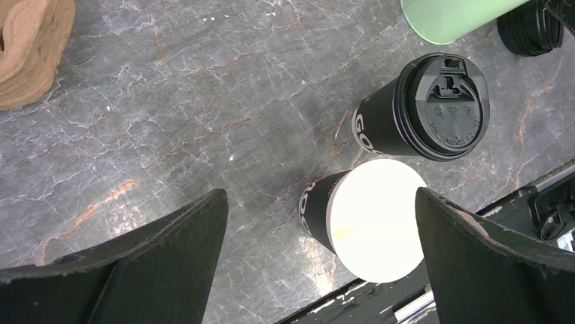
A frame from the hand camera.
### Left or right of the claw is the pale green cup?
Right.

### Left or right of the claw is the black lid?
Right.

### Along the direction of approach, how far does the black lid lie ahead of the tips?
0.115 m.

